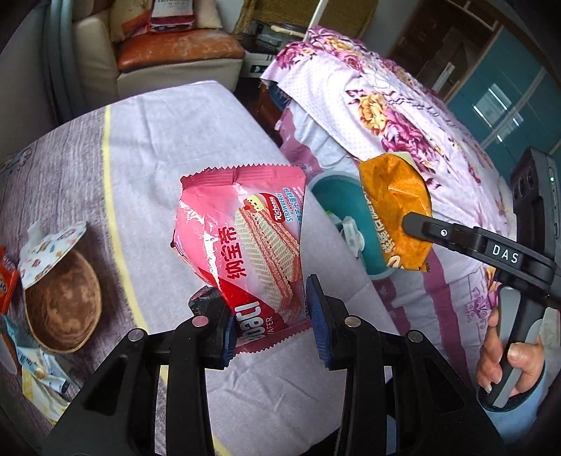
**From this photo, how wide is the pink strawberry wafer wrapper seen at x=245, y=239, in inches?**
2.1 in or so.

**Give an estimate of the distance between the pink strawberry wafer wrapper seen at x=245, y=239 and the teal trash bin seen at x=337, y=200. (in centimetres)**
approx 44.5 cm

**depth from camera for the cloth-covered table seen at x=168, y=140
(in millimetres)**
Somewhere near 270 mm.

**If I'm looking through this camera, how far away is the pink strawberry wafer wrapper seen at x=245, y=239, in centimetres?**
8.8 cm.

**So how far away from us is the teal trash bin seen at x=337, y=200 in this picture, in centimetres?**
Close to 49.7 cm.

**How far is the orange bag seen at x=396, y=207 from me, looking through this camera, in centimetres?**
Roughly 15.2 cm.

